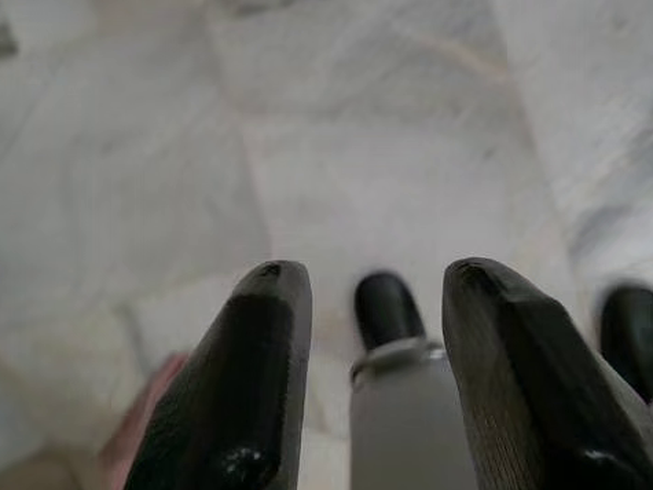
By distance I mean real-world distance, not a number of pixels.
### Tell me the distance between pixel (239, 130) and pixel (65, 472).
approximately 414 mm

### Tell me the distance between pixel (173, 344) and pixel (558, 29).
approximately 587 mm

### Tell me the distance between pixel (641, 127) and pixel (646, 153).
approximately 31 mm

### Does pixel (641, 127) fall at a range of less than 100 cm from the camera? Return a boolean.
true

